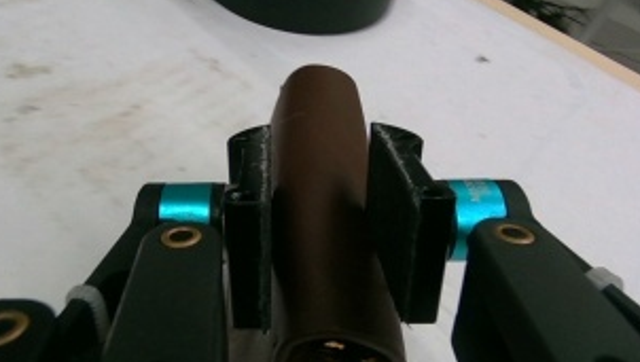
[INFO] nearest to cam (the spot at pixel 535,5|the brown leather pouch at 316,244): brown leather pouch at 316,244
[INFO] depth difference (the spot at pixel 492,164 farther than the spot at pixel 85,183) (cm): 6.9
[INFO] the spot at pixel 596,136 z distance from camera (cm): 30.3
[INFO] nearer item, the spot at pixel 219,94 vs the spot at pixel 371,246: spot at pixel 371,246
